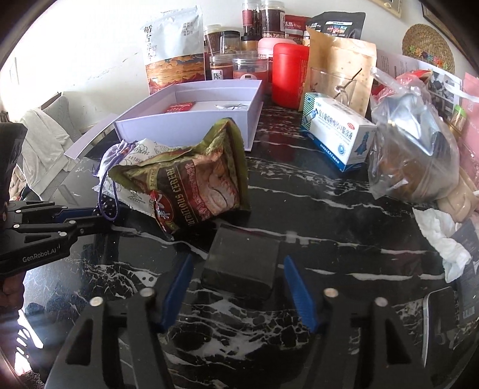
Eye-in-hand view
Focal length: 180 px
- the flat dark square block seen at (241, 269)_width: 4.2 cm
